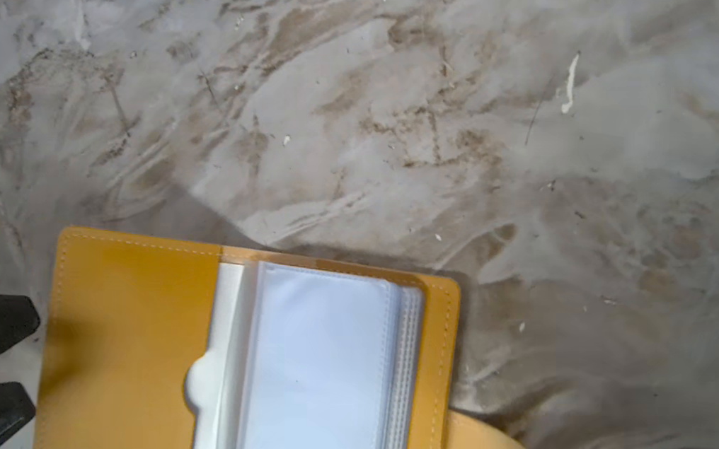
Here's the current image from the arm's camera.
Question: Between the point at column 417, row 141 and the point at column 127, row 149, how much farther out is the latter in cm?
Answer: About 6.4 cm.

Question: The point at column 207, row 90 vs the point at column 61, row 394: is the first one farther from the camera?
Answer: Yes.

Question: What's the 3D distance the point at column 115, row 196 to the point at column 207, row 90 in cm?
Answer: About 6.9 cm.

Question: How far is the point at column 83, row 146 from where the picture was taken in cm?
Answer: About 25.2 cm.

Question: Seen from the camera, which is farther off, the point at column 138, row 252 or the point at column 115, row 196?
Answer: The point at column 115, row 196.

